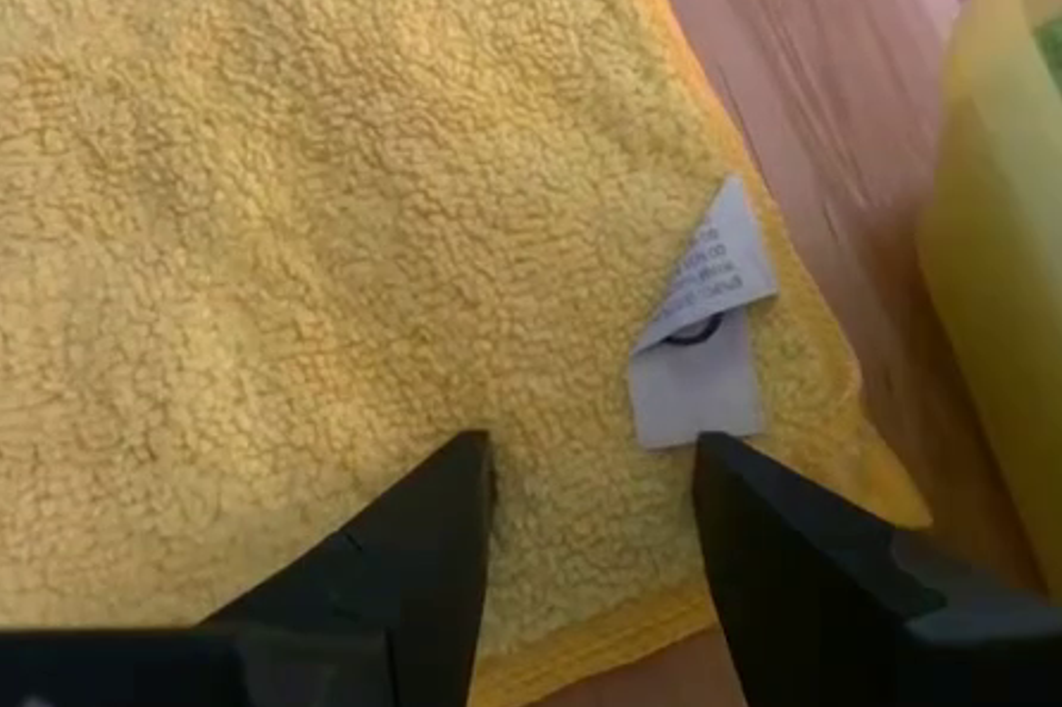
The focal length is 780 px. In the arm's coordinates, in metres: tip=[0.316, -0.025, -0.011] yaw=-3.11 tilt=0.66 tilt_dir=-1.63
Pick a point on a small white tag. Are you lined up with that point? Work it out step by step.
Small white tag: at (701, 334)
Where the gripper would land if lowered vertically: (601, 464)
Gap right in the picture ≈ 0.015 m
Gap up in the picture ≈ 0.018 m
Picture right, in the arm's axes = (cos(yaw), sin(yaw)) = (cos(-3.11), sin(-3.11)) = (-1.000, -0.032)
Picture up, in the arm's axes = (-sin(yaw), cos(yaw)) = (0.032, -1.000)
Move = gap right · picture right + gap up · picture up = 0.015 · (-1.000, -0.032) + 0.018 · (0.032, -1.000) = (-0.014, -0.018) m
Goal = tip + move = (0.316, -0.025) + (-0.014, -0.018) = (0.302, -0.043) m
Distance to move = √((-0.014)² + (-0.018)²) = 0.023 m
Lined up (within 0.02 m)? 0.023 ≥ 0.02, so no
